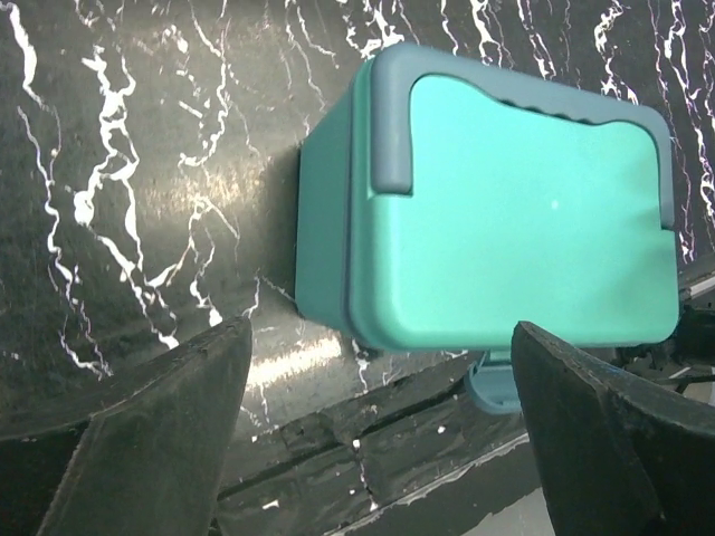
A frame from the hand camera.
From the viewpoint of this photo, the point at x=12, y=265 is 30.6cm away.
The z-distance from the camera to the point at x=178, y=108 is 34.2cm.
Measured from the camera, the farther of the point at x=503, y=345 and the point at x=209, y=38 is the point at x=209, y=38.
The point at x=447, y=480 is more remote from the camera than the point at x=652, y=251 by 12.8cm.
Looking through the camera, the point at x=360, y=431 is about 38.9cm away.
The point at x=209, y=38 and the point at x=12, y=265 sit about 19.9cm from each other.
